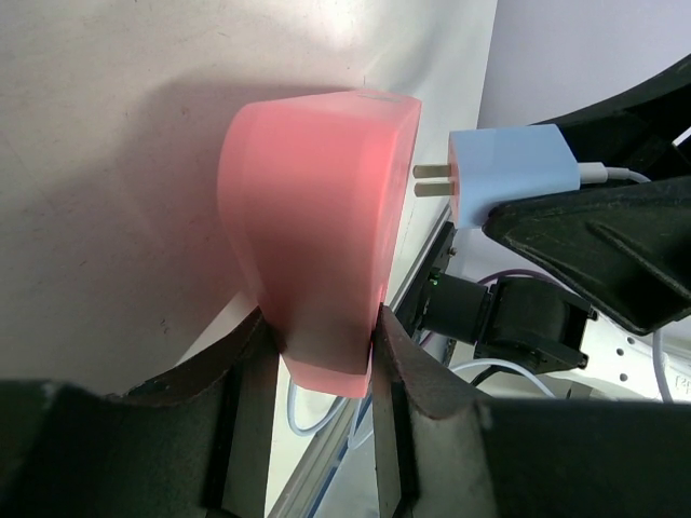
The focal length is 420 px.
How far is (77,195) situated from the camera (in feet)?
0.30

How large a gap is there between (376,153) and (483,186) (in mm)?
91

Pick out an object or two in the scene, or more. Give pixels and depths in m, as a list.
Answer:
- plug (507, 173): 0.149 m

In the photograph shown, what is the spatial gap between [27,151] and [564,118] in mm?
187

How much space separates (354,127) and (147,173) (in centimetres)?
6.2

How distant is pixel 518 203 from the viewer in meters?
0.15

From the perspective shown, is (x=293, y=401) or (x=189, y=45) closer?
(x=189, y=45)

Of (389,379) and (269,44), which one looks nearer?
(389,379)

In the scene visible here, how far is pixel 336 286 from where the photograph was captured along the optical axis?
89 millimetres

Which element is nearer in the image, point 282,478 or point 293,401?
point 293,401

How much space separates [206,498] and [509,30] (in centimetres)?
58.8

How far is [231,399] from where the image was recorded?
0.08 m

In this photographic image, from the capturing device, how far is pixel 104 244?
102mm

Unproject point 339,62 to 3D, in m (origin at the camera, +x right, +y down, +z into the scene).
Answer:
(-0.002, -0.084, 0.177)

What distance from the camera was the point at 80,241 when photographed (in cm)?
9.6

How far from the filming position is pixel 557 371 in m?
0.37

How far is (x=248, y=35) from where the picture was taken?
12.5cm

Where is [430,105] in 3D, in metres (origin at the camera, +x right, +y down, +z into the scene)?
(0.064, -0.116, 0.311)
